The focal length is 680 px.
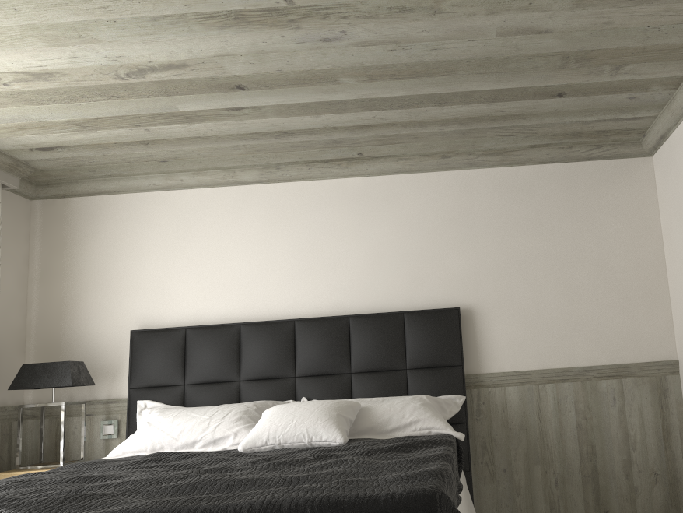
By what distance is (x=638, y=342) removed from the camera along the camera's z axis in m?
4.69

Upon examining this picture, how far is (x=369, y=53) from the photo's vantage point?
3.53 meters

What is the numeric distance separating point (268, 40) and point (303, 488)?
2151 mm

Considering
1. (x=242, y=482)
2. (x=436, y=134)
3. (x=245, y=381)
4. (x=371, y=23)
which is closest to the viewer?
(x=242, y=482)

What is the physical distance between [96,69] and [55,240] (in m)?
2.24

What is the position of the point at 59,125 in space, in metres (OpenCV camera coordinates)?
(-1.68, -0.79, 4.48)

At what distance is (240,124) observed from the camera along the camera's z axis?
14.7 feet

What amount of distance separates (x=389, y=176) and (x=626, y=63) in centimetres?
208

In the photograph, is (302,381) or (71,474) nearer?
(71,474)

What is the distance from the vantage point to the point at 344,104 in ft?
13.7

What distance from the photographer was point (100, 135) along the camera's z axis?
15.2 ft

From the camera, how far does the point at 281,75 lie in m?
3.80

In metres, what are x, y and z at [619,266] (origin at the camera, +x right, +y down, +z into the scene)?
(2.06, 0.07, 4.81)

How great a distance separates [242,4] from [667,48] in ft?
7.21

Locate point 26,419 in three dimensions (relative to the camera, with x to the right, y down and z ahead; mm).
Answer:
(-2264, 1193, 5393)

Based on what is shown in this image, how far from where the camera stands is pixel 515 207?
503 centimetres

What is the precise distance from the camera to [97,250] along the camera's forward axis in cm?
554

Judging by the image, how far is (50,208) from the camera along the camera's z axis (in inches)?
223

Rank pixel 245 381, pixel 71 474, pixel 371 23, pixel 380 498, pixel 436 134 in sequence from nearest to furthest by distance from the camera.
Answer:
pixel 380 498 < pixel 371 23 < pixel 71 474 < pixel 436 134 < pixel 245 381

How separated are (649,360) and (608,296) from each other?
1.80 feet

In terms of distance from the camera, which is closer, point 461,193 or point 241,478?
point 241,478

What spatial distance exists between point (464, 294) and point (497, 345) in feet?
1.46

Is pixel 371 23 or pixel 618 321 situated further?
pixel 618 321
